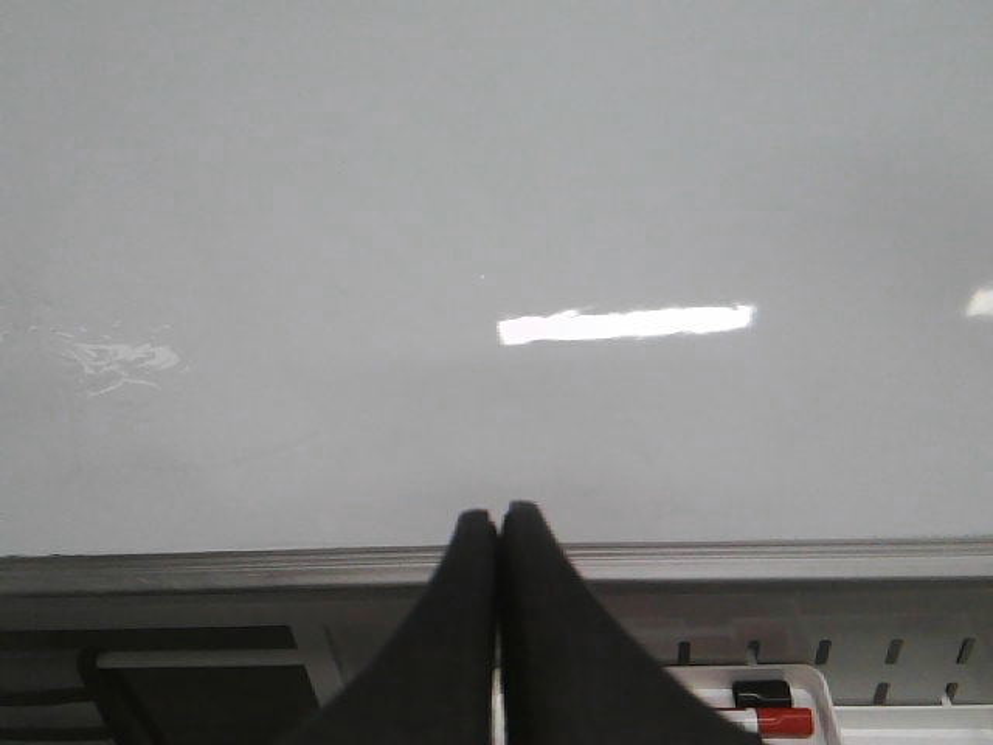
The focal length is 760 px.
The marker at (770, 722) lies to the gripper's right.
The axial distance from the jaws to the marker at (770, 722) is 23.4 centimetres.
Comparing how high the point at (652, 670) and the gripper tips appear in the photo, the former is lower.
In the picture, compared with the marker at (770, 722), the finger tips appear higher.
